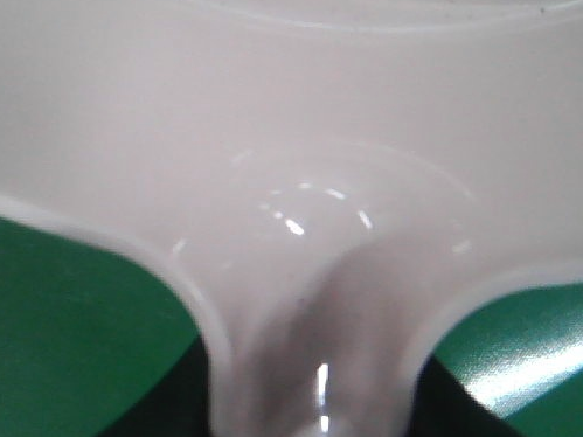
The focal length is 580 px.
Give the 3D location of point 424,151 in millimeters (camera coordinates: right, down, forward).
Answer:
(28, -14, 122)

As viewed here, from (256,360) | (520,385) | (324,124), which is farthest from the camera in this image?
(520,385)

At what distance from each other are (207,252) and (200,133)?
0.026 meters

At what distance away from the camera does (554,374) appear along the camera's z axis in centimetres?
20.2

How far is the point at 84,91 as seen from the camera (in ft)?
0.394

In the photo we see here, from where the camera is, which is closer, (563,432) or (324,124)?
(324,124)

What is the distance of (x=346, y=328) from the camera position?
11.0cm

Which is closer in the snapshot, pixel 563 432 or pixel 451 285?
pixel 451 285

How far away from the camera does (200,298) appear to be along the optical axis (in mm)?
147

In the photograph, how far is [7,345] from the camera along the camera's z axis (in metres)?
0.219

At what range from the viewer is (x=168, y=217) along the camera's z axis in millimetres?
130

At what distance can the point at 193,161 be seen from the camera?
0.402 ft

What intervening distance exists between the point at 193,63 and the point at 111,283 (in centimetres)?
9.4

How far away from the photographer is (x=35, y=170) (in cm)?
13.0

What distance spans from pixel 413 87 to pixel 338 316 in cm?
5.3

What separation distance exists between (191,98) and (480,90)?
0.062 m

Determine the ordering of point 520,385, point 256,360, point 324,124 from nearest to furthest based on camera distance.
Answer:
1. point 256,360
2. point 324,124
3. point 520,385

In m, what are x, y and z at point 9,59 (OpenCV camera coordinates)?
(-0.056, -0.032, 0.117)

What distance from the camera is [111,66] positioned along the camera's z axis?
0.123 metres

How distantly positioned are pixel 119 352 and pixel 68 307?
0.084 ft

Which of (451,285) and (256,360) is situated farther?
(451,285)

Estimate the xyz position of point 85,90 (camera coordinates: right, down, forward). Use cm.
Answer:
(-4.2, -2.6, 12.0)

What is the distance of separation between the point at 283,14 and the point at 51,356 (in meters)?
0.160
